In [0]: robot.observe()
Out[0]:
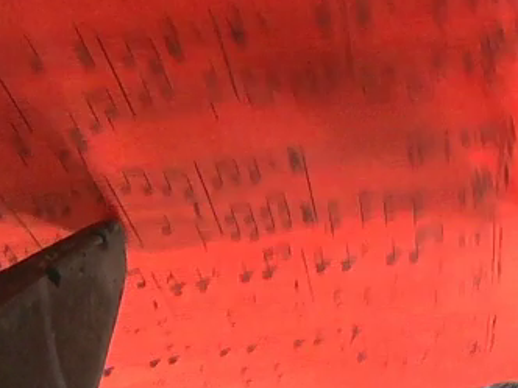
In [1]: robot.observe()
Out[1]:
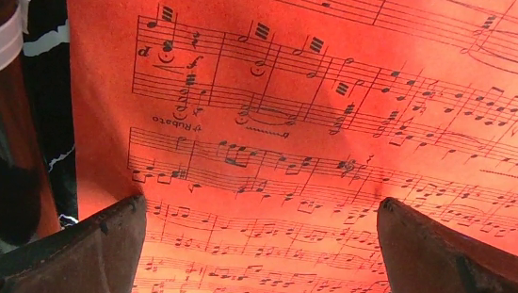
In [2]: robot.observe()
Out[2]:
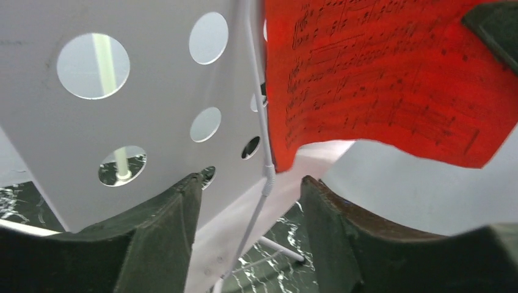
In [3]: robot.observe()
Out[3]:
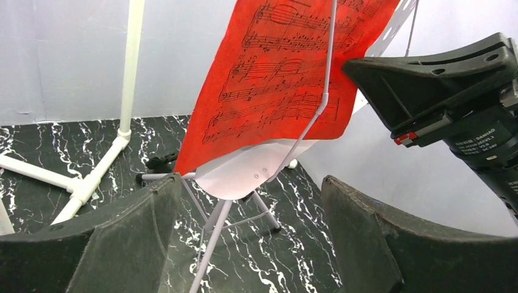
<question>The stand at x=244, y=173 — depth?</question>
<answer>About 245 millimeters</answer>
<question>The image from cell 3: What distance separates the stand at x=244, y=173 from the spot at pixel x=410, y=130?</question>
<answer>About 157 millimeters</answer>
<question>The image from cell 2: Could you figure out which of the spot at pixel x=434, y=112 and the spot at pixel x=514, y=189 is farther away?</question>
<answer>The spot at pixel x=514, y=189</answer>
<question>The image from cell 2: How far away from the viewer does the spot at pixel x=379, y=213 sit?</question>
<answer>About 790 millimeters</answer>
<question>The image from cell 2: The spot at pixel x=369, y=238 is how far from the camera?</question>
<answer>About 64 millimeters</answer>
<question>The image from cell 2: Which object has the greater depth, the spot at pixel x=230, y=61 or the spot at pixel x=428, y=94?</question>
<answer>The spot at pixel x=428, y=94</answer>
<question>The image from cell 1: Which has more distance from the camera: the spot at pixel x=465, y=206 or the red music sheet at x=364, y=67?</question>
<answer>The spot at pixel x=465, y=206</answer>
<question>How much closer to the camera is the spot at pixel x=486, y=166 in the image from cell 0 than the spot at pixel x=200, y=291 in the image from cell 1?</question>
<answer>45 millimeters</answer>
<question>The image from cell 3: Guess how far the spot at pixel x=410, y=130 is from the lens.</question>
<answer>About 240 millimeters</answer>
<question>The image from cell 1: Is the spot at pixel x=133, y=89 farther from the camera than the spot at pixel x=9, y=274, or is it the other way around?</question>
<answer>The spot at pixel x=133, y=89</answer>
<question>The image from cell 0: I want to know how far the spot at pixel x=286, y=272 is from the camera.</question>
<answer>About 167 millimeters</answer>
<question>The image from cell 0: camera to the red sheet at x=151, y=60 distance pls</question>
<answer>About 115 millimeters</answer>
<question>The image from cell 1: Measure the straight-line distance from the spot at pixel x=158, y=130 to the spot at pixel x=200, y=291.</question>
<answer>About 94 millimeters</answer>
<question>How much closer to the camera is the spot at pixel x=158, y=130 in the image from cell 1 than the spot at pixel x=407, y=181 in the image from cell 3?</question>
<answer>615 millimeters</answer>
